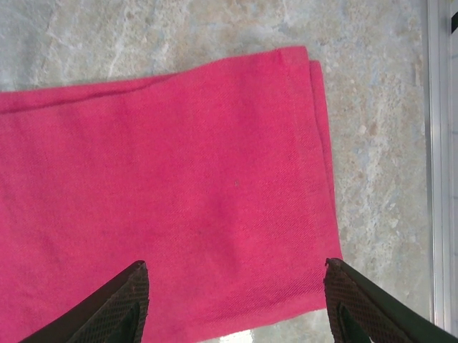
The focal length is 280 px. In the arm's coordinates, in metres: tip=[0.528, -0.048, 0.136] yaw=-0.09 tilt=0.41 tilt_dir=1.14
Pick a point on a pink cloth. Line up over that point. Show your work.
Pink cloth: at (195, 173)
Going straight down, the gripper lands at: (212, 206)
Offset right in the picture ≈ -0.013 m
Offset up in the picture ≈ 0.026 m
Picture right, in the arm's axes = (cos(yaw), sin(yaw)) = (cos(-0.09), sin(-0.09)) = (0.996, -0.090)
Picture up, in the arm's axes = (-sin(yaw), cos(yaw)) = (0.090, 0.996)
Move = offset right × picture right + offset up × picture up = -0.013 × (0.996, -0.090) + 0.026 × (0.090, 0.996) = (-0.011, 0.027) m
Target = tip + move = (0.528, -0.048) + (-0.011, 0.027) = (0.517, -0.021) m
Distance to move = √((-0.011)² + 0.027²) = 0.029 m
Lined up to begin with (within 0.02 m)? 0.029 ≥ 0.02, so no
